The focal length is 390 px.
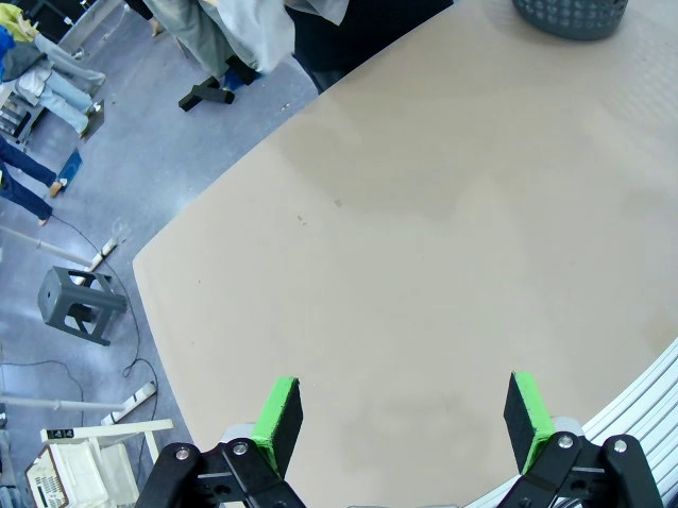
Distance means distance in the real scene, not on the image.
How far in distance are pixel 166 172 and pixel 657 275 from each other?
7.230 feet

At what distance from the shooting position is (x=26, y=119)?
10.573ft

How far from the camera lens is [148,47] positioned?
8.738 ft

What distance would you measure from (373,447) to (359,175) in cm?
34.5

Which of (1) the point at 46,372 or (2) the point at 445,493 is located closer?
(2) the point at 445,493

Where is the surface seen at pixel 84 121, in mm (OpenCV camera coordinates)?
(-2085, -1093, 2539)

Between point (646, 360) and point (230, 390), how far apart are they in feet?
1.728

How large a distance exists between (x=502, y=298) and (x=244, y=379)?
1.128 ft

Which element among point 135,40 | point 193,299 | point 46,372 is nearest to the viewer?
point 193,299

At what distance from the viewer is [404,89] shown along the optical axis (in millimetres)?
523

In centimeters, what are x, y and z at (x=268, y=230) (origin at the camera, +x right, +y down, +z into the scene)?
(-10.1, -3.4, 54.1)

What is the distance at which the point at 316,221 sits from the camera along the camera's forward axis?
51.6cm

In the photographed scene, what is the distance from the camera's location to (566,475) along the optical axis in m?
0.070

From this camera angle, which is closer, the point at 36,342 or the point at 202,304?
the point at 202,304

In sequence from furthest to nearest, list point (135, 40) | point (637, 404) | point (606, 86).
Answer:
point (135, 40)
point (606, 86)
point (637, 404)

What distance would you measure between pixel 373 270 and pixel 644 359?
1.128 ft

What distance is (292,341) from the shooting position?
1.575ft

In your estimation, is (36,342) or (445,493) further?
(36,342)

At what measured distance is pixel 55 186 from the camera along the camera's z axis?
249.4 cm

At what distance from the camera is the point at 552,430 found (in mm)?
84

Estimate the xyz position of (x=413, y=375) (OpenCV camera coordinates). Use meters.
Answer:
(0.084, 0.137, 0.413)

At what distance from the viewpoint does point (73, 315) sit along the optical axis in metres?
1.760

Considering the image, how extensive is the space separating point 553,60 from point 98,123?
10.559 feet
